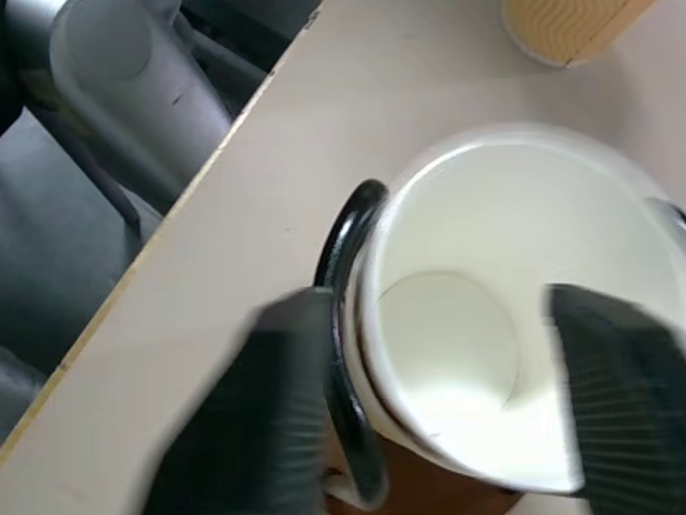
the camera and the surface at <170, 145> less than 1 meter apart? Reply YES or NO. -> YES
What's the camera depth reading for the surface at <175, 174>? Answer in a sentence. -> From the viewpoint of this photo, the surface at <175, 174> is 0.489 meters away.
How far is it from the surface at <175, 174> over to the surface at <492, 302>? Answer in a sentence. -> The vector from the surface at <175, 174> to the surface at <492, 302> has a length of 0.321 meters.
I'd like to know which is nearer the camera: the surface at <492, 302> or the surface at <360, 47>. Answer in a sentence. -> Between the surface at <492, 302> and the surface at <360, 47>, the one that comes first in depth is the surface at <492, 302>.
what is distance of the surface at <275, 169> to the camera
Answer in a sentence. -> The surface at <275, 169> appears at a camera distance of 0.264 meters.
